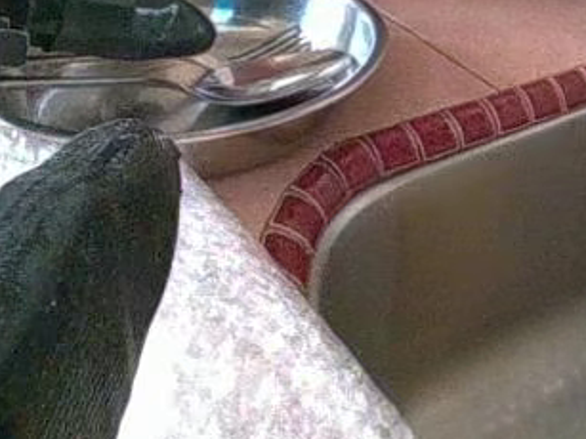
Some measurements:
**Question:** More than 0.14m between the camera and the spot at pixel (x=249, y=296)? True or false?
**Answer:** true

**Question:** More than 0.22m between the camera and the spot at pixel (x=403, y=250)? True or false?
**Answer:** true

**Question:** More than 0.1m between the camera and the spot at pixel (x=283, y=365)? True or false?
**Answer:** true

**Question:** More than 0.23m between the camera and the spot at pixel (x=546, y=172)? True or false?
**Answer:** true

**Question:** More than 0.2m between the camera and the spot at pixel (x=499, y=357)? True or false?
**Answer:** true

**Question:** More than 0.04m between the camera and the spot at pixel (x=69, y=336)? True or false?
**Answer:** true

